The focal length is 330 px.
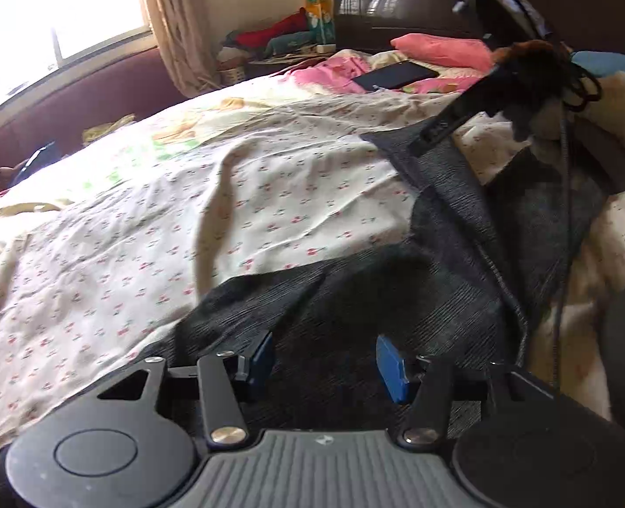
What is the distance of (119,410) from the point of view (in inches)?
2.40

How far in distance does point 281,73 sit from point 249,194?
38.36 inches

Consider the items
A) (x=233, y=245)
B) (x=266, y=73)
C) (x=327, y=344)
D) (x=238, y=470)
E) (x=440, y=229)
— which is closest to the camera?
(x=238, y=470)

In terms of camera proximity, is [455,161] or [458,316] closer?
[458,316]

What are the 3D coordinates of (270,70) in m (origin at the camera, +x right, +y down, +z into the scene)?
(-0.221, -0.934, 1.465)

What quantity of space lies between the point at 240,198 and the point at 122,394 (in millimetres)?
350

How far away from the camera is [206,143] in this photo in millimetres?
588

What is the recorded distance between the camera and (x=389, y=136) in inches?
17.58

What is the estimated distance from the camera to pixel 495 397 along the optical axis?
6.8 centimetres

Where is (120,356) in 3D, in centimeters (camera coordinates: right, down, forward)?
(-16.7, 8.7, 23.8)

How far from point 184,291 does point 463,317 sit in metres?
0.24

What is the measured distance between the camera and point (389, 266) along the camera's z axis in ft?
0.82

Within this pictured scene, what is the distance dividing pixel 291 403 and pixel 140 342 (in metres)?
0.16

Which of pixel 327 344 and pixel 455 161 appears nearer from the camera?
pixel 327 344

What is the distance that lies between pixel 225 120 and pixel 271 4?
174.7cm

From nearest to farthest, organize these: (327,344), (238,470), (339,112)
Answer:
(238,470), (327,344), (339,112)

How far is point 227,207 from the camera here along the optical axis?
1.300 feet

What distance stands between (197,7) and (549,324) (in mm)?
2323

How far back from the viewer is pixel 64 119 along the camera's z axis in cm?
140.5

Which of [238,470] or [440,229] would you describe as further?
[440,229]

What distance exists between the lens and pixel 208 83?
5.800 feet

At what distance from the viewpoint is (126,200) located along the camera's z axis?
0.45 m

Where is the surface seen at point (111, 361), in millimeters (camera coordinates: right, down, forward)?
(-176, 91, 234)
